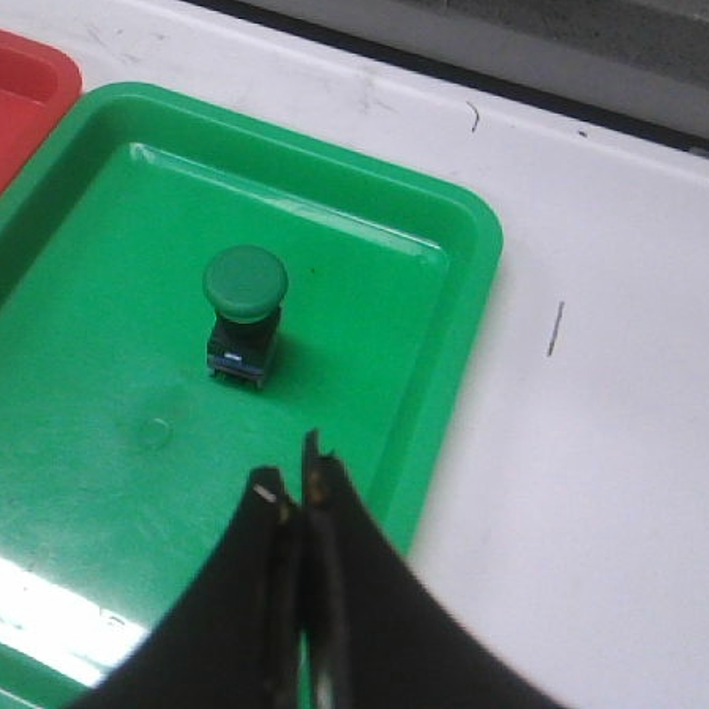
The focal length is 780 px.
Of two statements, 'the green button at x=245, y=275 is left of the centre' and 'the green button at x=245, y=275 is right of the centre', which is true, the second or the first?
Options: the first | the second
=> the first
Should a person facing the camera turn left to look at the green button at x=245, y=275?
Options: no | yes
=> no
